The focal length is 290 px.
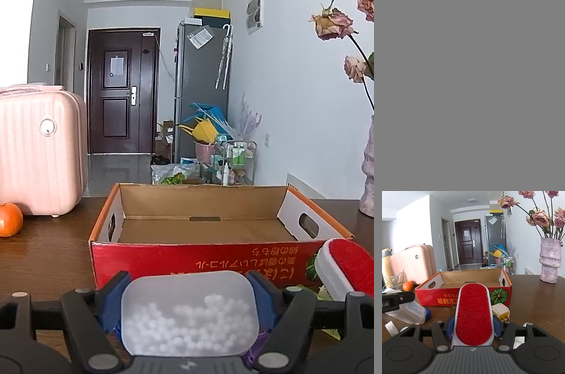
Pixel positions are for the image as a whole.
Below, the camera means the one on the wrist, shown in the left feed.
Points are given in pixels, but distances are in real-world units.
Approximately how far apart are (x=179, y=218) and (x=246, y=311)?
1.403 ft

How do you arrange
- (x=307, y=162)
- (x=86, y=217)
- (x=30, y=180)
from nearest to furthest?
(x=30, y=180)
(x=86, y=217)
(x=307, y=162)

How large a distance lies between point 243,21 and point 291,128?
1.451 m

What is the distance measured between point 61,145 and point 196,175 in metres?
2.314

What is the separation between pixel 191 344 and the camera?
0.107m

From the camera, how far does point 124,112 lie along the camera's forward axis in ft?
15.099

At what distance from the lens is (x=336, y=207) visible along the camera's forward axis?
0.648 metres

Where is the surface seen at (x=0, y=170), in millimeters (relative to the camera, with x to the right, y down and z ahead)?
(-347, -35, 461)

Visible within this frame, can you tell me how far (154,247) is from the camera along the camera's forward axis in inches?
11.88

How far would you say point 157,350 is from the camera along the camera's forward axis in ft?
0.347

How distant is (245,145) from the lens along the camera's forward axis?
82.18 inches

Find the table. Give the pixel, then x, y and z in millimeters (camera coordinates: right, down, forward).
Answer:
[35,257], at (-226, 102, 382)

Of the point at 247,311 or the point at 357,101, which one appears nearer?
the point at 247,311

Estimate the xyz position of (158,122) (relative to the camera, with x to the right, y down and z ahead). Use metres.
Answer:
(-0.459, -1.056, 4.695)

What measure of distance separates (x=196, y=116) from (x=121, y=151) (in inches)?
91.29

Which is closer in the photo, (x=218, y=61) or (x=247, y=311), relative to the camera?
(x=247, y=311)

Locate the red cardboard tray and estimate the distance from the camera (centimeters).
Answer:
[211,261], 31.4 centimeters

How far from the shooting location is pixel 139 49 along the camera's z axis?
14.147ft

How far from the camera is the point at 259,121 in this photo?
81.92 inches
